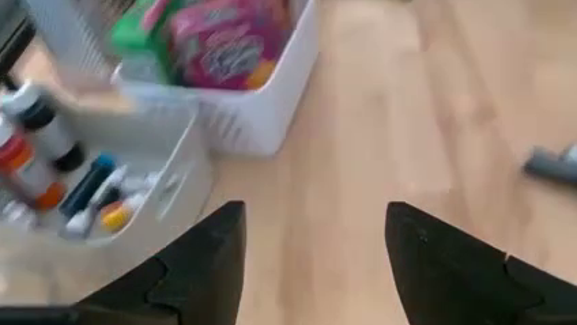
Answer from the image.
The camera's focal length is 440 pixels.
The white basket near (248, 104) further away than the spot at pixel (564, 4)? Write 1 for yes and 0 for no.
0

The spot at pixel (395, 63) further away than the spot at pixel (407, 193)? Write 1 for yes and 0 for no.
1

The spot at pixel (353, 280) further away than the spot at pixel (377, 106)? Write 1 for yes and 0 for no.
0

